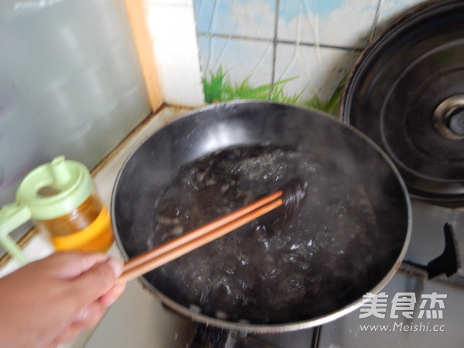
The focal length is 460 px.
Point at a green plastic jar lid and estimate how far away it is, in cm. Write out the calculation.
Pixel: (55, 189)
Opposite edges: (19, 203), (90, 174)
Size in the image = √((90 − 19)² + (203 − 174)²) = 77 px
Actual size ≈ 8.5 cm
Depth = focal length × actual size ÷ size in the image = 460 × 8.5 ÷ 77 = 50.8 cm
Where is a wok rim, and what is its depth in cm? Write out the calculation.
Pixel: (284, 325)
Opposite edges: (117, 246), (410, 239)
Size in the image = √((410 − 117)² + (246 − 239)²) = 293 px
Actual size ≈ 26.6 cm
Depth = focal length × actual size ÷ size in the image = 460 × 26.6 ÷ 293 = 41.8 cm
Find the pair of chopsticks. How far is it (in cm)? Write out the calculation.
Pixel: (199, 237)
Opposite edges: (118, 280), (282, 193)
Size in the image = √((282 − 118)² + (280 − 193)²) = 186 px
Actual size ≈ 18.9 cm
Depth = focal length × actual size ÷ size in the image = 460 × 18.9 ÷ 186 = 46.7 cm
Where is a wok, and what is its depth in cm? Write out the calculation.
Pixel: (267, 247)
Opposite edges: (114, 196), (408, 235)
Size in the image = √((408 − 114)² + (235 − 196)²) = 297 px
Actual size ≈ 36.1 cm
Depth = focal length × actual size ÷ size in the image = 460 × 36.1 ÷ 297 = 55.9 cm
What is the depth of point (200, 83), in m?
0.731
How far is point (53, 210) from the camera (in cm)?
50.1
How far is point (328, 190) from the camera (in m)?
0.602
